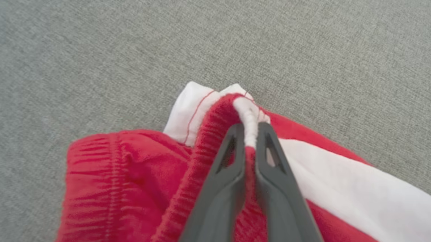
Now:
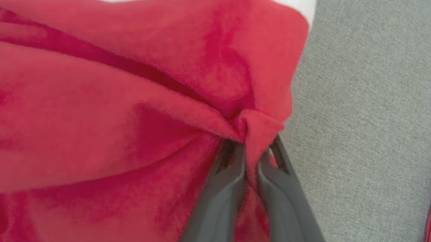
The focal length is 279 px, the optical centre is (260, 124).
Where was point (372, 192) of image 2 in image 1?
out of view
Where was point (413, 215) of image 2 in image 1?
out of view
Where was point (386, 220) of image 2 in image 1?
out of view
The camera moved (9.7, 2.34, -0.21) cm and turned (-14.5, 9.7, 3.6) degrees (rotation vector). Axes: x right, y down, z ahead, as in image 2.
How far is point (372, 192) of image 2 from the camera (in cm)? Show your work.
Same point in image 1: out of view, so can't triangulate
Depth: about 20.8 cm
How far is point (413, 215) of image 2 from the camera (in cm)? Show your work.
Same point in image 1: out of view, so can't triangulate
Depth: about 22.0 cm
